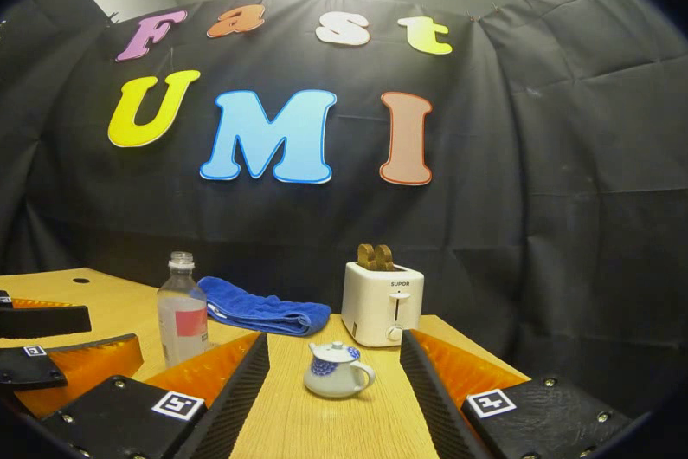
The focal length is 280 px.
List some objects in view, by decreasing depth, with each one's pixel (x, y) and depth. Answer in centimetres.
- blue letter M: [300, 125], 70.3 cm
- yellow letter U: [123, 131], 63.5 cm
- blue towel: [228, 304], 59.9 cm
- white toaster: [377, 307], 47.1 cm
- white blue teapot: [335, 370], 29.9 cm
- clear plastic bottle: [182, 311], 25.1 cm

